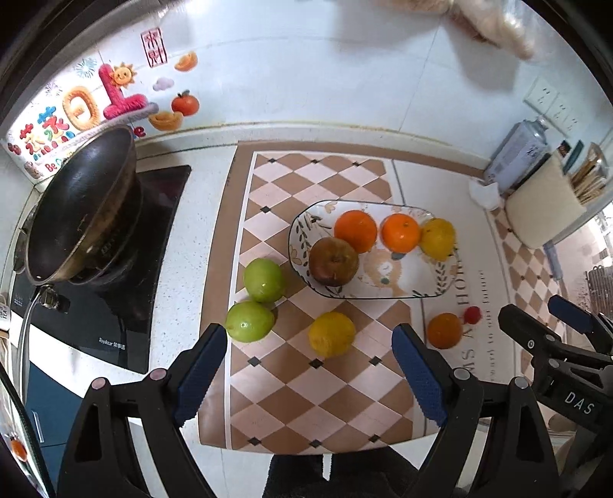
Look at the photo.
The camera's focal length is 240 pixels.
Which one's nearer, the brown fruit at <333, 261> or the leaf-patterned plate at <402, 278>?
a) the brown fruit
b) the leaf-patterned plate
a) the brown fruit
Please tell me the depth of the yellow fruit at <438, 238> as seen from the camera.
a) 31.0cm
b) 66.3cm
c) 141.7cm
a) 31.0cm
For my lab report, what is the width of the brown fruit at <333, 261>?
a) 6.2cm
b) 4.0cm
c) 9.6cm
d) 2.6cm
a) 6.2cm
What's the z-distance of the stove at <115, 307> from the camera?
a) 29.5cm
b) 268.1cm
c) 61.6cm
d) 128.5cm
a) 29.5cm
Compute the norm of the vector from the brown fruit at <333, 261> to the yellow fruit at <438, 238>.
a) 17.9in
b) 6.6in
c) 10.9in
b) 6.6in
